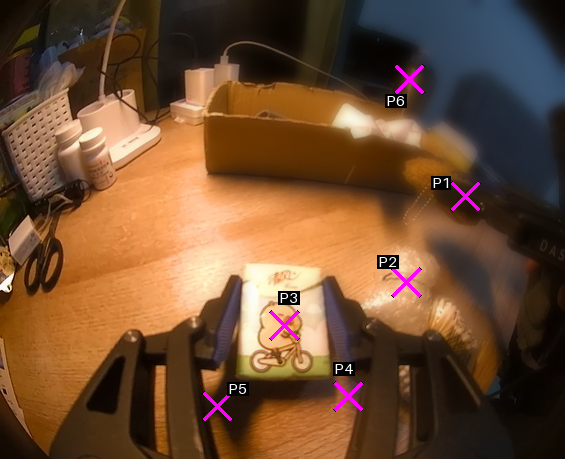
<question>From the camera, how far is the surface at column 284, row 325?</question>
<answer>3.9 in.</answer>
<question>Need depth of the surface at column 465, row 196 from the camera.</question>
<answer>3.9 in.</answer>
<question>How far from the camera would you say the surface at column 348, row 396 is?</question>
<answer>3.8 in.</answer>
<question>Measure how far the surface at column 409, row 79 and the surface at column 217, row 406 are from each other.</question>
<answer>21.0 in.</answer>
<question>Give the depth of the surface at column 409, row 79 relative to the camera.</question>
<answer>11.7 in.</answer>
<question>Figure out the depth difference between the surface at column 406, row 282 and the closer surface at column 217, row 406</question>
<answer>1.1 in.</answer>
